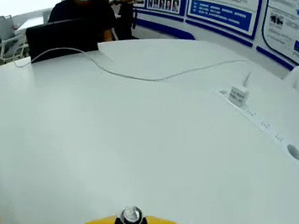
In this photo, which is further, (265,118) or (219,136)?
(265,118)

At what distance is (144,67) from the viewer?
1.491 feet

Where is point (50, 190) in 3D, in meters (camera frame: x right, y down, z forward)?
(-0.105, 0.082, 0.154)

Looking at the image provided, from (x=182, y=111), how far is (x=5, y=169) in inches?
11.37

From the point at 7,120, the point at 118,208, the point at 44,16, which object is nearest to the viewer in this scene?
the point at 118,208

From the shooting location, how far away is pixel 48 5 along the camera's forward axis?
3.228m

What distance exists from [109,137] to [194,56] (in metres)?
0.508

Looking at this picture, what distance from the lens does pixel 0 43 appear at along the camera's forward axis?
2474 mm

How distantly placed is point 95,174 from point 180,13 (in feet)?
9.964

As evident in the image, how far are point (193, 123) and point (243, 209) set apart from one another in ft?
0.507

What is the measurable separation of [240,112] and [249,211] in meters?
0.223

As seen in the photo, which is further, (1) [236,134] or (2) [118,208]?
(1) [236,134]

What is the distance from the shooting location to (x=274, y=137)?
0.945 feet

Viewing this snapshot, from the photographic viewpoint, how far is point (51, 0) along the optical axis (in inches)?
126.14

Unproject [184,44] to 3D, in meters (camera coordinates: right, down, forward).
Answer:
(0.165, -0.313, 0.771)

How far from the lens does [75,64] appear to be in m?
0.437

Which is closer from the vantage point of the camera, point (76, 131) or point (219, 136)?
point (76, 131)

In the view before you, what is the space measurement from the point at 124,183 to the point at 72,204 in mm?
61

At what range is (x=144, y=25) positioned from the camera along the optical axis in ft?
11.684

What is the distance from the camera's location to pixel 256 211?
16.0 cm

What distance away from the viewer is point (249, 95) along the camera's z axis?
425 mm

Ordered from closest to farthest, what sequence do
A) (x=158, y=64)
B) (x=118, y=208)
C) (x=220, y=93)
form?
(x=118, y=208), (x=220, y=93), (x=158, y=64)

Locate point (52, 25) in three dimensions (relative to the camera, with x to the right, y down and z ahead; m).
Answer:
(-0.273, -0.265, 0.418)
